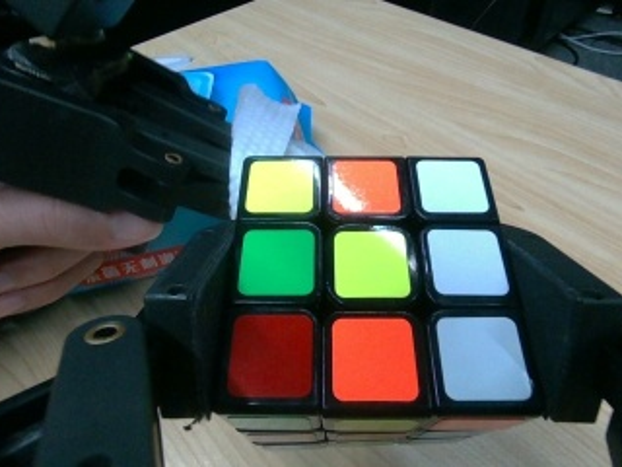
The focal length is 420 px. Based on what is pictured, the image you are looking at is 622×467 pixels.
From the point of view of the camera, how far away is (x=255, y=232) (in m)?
0.08

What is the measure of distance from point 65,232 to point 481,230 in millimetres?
116

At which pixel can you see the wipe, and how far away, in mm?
(263, 123), 146 mm

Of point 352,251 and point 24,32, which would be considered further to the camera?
point 24,32

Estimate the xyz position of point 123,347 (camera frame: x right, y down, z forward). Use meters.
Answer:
(-0.027, 0.016, 0.061)

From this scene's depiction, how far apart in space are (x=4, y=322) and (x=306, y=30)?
38.3cm

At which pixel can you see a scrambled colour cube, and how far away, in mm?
(366, 283), 74 mm

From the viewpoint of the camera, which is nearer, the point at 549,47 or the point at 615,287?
the point at 615,287

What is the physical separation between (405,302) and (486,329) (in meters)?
0.01

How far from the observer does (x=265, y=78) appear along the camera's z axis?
0.26 meters

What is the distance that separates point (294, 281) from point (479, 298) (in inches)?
1.28

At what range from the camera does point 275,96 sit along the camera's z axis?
0.25m

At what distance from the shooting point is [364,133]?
323 millimetres

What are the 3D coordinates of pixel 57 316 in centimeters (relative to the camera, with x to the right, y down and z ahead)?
(-13.7, 4.5, 23.1)

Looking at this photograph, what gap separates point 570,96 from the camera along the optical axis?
0.34 m

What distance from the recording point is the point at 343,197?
8.4cm

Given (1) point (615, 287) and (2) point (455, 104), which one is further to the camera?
(2) point (455, 104)

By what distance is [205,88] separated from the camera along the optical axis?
0.810 ft

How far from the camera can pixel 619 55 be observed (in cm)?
152.5
